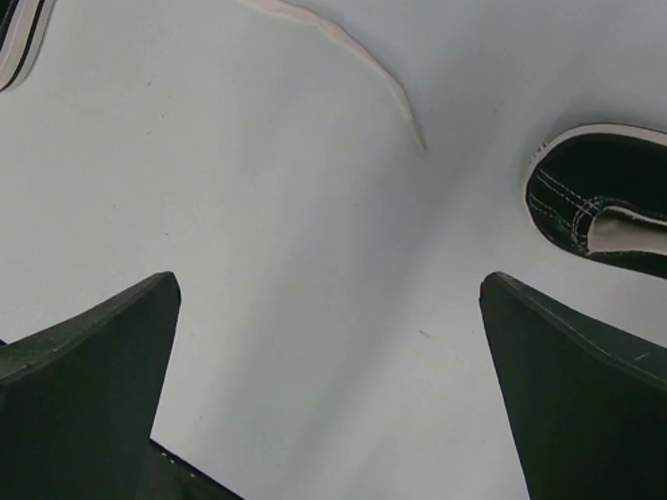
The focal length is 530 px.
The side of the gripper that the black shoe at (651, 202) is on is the right.
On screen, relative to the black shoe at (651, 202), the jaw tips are lower.
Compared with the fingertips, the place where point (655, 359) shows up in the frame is lower.
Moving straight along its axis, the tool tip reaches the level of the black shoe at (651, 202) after 2.3 inches.
